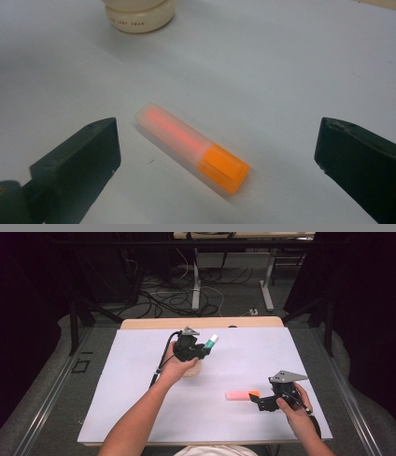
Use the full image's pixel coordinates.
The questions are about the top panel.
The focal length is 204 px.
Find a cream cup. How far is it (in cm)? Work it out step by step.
Pixel: (139, 13)
Opposite edges: (108, 16), (172, 16)
Span in pixels = 172 − 108 = 64 px
Physical span ≈ 8.7 cm
Depth = focal length × physical span / span in pixels = 204 × 8.7 / 64 = 27.7 cm
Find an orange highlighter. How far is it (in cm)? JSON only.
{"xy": [191, 145], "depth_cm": 17.1}
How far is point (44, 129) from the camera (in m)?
0.205
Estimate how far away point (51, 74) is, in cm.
25.1
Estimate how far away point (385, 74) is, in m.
0.228
